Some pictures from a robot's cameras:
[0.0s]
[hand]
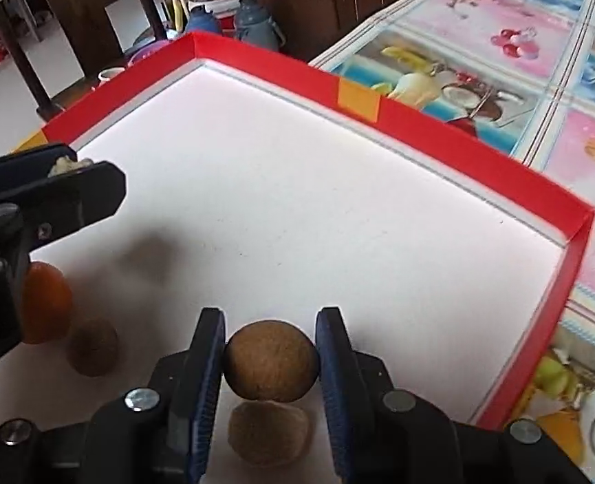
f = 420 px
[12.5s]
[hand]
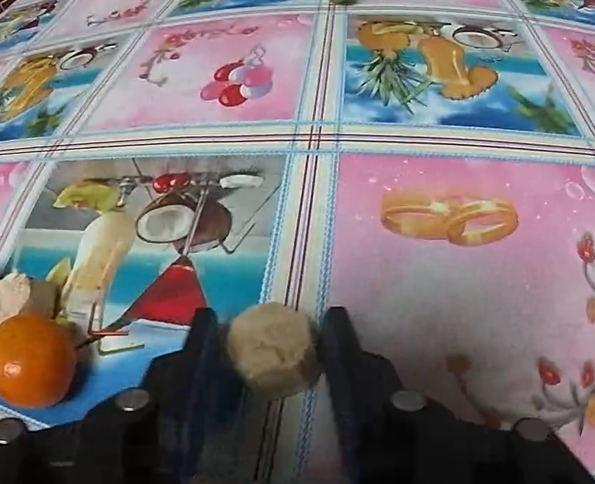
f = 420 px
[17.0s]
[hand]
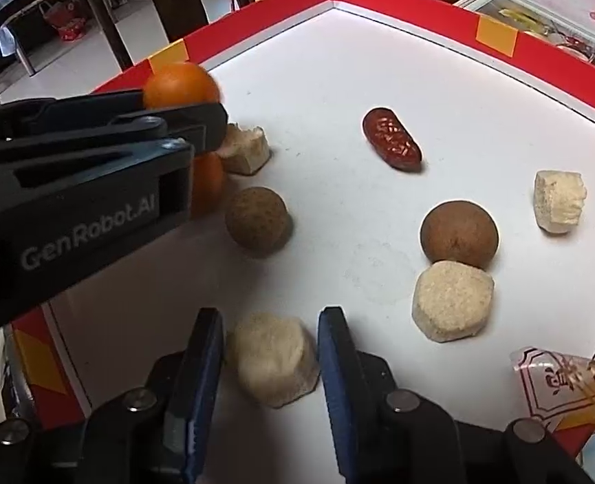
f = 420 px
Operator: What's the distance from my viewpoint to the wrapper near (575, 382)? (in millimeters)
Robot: Maybe 86mm.
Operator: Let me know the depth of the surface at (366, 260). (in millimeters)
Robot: Somewhere near 145mm.
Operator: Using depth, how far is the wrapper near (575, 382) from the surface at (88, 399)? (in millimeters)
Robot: The distance is about 151mm.
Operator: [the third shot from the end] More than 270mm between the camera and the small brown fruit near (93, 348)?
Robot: No.
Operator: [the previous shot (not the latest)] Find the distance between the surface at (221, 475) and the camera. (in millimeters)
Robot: 106mm from the camera.
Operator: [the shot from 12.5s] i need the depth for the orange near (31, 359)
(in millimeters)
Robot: Somewhere near 105mm.
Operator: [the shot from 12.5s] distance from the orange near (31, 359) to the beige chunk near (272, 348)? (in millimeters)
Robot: The distance is about 73mm.
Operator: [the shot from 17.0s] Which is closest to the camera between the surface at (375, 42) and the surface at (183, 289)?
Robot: The surface at (183, 289) is closer.
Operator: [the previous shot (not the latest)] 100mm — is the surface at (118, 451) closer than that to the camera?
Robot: Yes.
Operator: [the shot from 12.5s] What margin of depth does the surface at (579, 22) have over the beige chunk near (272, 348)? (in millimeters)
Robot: Close to 130mm.
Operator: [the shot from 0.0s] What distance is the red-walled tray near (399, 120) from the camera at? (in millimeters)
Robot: 188mm, roughly.
